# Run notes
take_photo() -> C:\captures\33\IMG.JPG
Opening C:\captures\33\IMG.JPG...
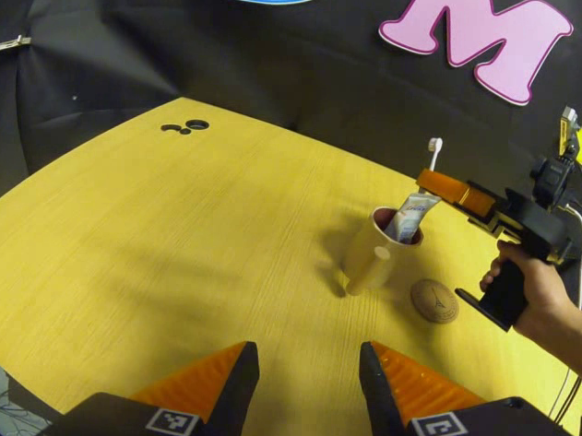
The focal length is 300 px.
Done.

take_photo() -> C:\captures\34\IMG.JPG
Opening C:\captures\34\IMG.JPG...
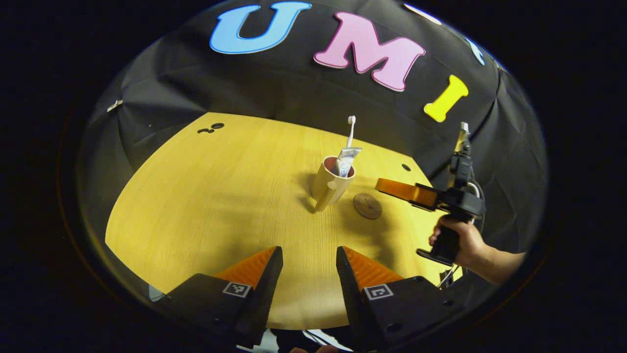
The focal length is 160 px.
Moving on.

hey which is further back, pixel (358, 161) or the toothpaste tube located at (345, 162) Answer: Pixel (358, 161)
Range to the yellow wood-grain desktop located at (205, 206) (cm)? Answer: Around 27cm
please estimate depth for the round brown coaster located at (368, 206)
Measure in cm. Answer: Around 40cm
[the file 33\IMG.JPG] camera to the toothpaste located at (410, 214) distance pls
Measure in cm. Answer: Around 32cm
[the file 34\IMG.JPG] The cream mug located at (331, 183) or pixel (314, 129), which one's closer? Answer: The cream mug located at (331, 183)
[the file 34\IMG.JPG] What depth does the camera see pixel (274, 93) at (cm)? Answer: Around 50cm
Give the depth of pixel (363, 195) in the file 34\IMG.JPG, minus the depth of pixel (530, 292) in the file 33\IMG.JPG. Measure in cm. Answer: 21cm
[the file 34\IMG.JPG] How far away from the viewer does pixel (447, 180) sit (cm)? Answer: Around 70cm
